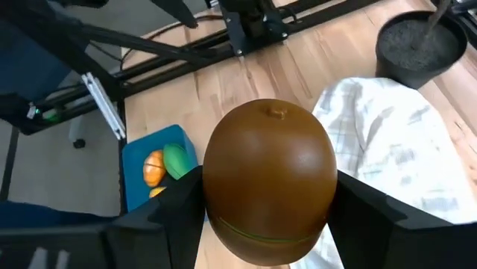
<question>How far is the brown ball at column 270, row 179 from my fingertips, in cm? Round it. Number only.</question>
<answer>4</answer>
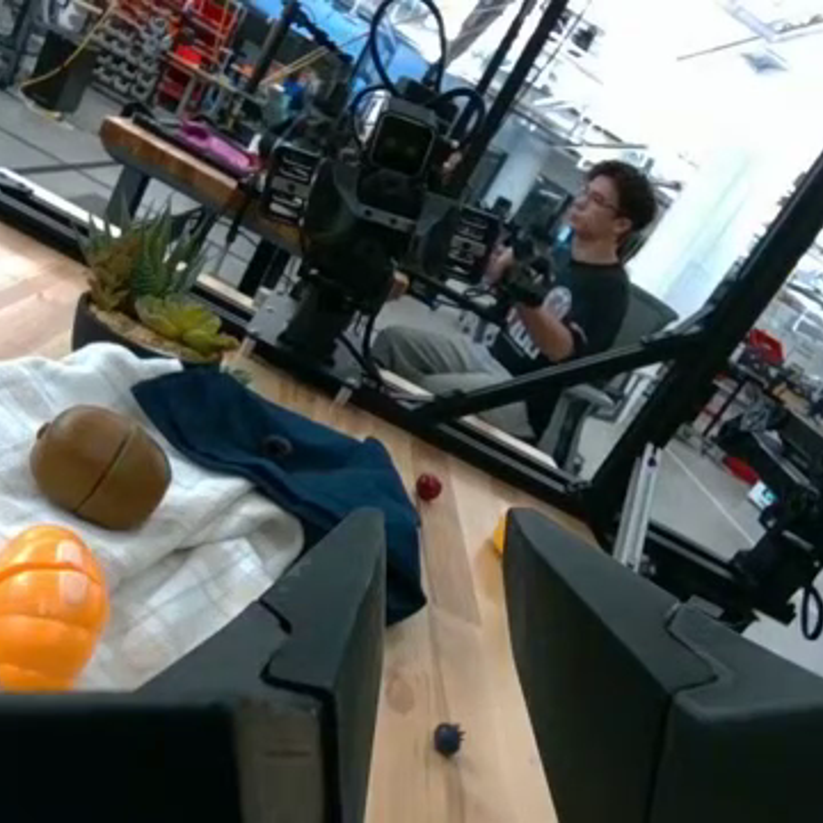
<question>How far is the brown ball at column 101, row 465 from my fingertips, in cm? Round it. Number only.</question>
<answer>29</answer>
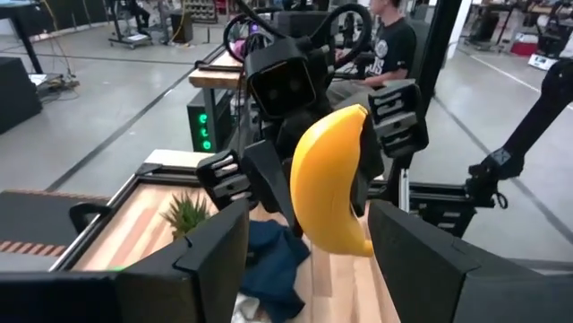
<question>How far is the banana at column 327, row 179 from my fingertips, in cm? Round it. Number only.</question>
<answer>3</answer>
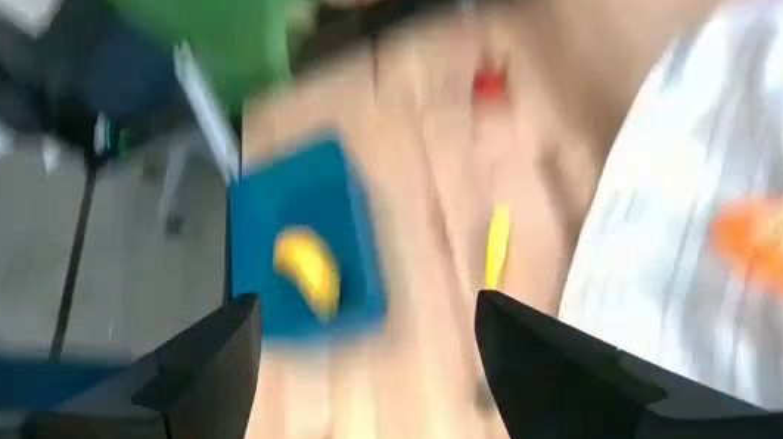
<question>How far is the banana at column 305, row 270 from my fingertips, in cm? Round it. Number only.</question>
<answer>33</answer>
